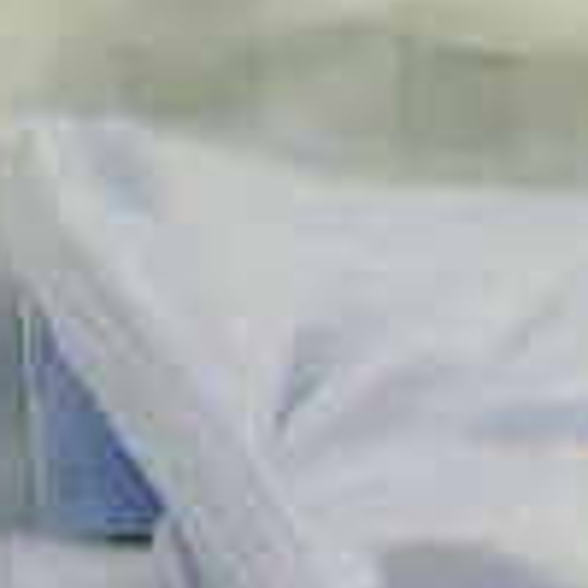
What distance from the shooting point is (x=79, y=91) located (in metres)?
0.341

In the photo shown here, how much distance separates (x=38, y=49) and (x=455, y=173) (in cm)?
11.8

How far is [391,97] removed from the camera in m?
0.382

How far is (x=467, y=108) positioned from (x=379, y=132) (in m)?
0.029

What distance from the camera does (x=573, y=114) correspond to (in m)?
0.409

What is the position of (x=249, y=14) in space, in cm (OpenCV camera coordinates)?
(-1.1, -7.0, 36.5)

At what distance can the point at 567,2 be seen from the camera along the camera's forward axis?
0.412 meters

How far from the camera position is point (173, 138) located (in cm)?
35.1

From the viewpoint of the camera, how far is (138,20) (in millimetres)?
350

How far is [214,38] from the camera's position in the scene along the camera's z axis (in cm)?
35.9

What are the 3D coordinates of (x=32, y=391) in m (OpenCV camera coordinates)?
(-0.061, 0.023, 0.328)

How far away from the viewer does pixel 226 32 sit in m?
0.361

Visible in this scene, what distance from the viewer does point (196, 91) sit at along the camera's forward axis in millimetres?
356

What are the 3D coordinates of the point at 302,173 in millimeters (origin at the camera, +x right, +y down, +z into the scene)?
(2, -31, 367)
